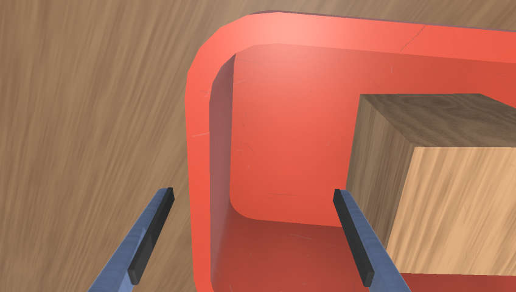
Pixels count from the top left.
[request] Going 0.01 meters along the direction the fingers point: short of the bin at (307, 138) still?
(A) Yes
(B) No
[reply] (A)
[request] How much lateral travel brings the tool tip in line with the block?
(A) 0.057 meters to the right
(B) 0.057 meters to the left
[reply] (A)
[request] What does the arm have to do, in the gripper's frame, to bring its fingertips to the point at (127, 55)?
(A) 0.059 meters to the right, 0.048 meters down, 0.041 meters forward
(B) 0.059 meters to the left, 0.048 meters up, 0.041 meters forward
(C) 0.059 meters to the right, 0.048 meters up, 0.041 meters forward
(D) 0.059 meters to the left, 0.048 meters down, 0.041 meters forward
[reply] (B)
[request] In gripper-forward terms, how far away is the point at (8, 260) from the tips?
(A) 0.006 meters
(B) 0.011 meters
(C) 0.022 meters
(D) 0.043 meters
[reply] (D)
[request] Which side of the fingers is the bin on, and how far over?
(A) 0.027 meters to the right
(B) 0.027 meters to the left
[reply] (A)
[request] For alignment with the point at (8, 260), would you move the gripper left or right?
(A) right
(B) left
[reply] (B)
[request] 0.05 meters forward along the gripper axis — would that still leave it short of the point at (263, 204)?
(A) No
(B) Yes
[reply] (A)
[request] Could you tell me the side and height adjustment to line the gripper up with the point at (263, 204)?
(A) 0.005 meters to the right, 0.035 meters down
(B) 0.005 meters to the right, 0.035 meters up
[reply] (A)
